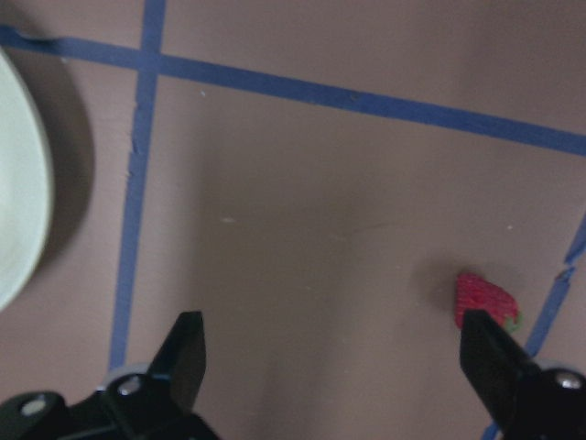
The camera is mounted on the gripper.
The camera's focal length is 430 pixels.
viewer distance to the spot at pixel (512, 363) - 11.0cm
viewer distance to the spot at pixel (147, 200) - 22.6cm
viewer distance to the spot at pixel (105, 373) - 26.1cm
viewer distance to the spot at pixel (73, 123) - 21.3cm
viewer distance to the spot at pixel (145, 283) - 24.1cm
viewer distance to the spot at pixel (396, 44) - 20.0cm
